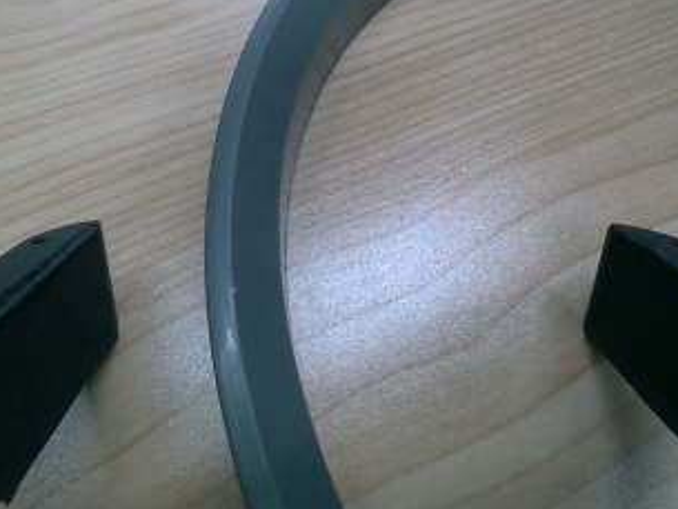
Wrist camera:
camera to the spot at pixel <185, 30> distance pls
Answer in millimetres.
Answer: Roughly 124 millimetres.
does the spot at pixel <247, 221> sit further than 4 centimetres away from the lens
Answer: Yes.
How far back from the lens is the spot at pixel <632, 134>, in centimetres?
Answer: Close to 11.9 centimetres.
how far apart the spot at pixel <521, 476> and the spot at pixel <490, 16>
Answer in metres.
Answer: My estimate is 0.114 metres.
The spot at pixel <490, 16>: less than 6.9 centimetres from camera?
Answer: No.
